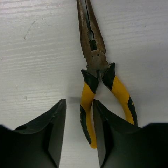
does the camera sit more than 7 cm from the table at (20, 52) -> yes
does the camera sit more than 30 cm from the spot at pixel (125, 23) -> no
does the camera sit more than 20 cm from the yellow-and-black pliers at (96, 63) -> no
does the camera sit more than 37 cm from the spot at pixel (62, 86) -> no
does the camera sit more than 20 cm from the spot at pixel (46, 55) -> no
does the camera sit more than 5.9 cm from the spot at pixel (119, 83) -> yes
